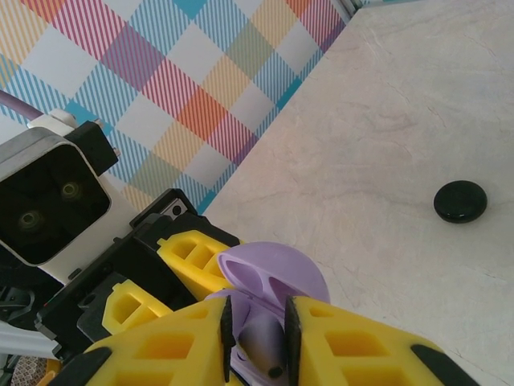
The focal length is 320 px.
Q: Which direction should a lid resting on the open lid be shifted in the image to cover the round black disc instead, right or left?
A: right
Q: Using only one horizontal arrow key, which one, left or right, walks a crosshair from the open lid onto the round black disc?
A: right
